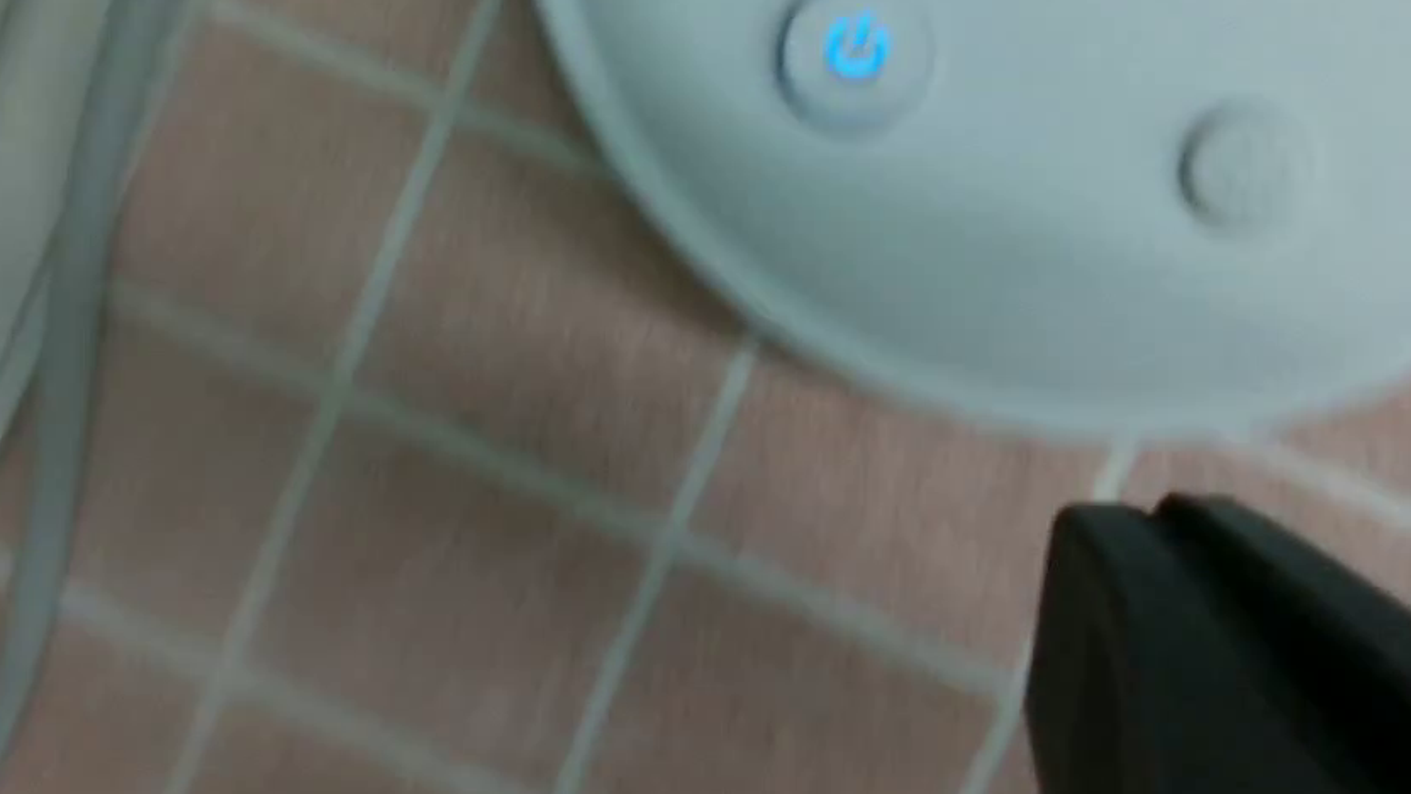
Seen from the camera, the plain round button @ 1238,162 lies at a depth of 0.16 m.
